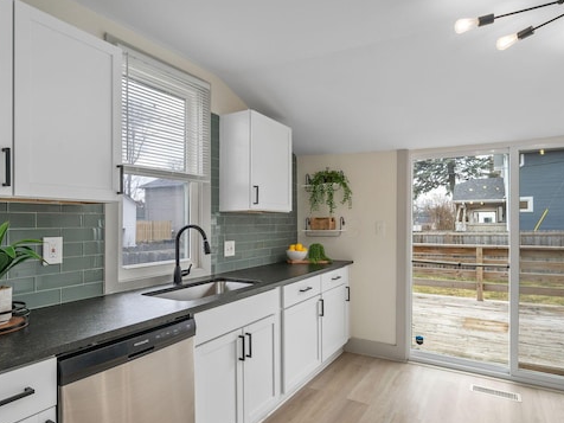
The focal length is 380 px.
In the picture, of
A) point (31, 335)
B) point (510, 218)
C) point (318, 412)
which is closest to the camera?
point (31, 335)

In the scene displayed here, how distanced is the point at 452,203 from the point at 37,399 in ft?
11.0

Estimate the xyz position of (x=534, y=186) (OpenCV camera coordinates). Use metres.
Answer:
(2.09, -0.20, 3.12)

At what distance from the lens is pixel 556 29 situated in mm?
2093

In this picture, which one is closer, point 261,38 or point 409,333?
point 261,38

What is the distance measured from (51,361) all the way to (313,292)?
202 centimetres

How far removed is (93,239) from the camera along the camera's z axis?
78.1 inches

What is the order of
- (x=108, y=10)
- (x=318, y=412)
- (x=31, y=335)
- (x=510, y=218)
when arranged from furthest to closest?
(x=510, y=218) > (x=318, y=412) > (x=108, y=10) > (x=31, y=335)

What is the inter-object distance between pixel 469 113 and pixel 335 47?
3.90 ft

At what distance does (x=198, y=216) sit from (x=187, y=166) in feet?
1.24

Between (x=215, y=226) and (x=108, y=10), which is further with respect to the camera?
(x=215, y=226)

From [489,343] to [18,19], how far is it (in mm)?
3936

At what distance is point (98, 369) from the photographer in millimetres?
1339

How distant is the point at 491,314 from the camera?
3375 mm

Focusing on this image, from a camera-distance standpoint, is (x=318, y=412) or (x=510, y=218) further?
(x=510, y=218)

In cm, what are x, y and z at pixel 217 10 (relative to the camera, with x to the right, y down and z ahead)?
(-35, -108, 209)

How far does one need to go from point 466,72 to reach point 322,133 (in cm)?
130

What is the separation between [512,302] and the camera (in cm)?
315

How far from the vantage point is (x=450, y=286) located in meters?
3.48

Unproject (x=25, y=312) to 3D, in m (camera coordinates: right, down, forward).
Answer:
(-0.99, 0.39, 1.45)

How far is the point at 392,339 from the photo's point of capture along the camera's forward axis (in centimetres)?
352

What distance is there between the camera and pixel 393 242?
355 cm

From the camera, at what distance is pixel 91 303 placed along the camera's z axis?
1833 millimetres
